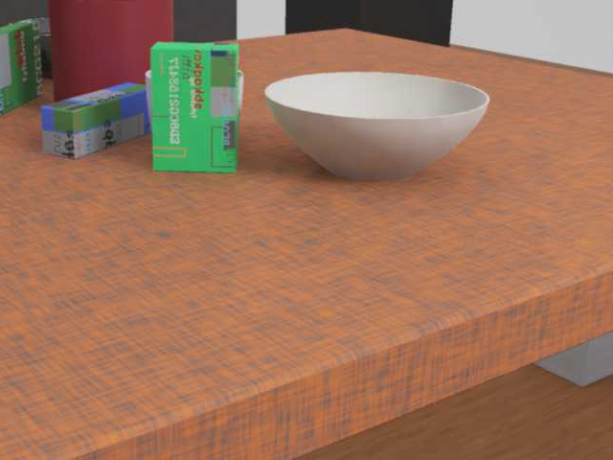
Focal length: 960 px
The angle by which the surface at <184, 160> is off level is 90 degrees.
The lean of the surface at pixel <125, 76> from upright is 0 degrees.
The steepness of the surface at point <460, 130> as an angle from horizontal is 60 degrees.
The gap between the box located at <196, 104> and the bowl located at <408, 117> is 13 mm.
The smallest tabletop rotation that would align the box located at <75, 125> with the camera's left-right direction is 62 degrees.
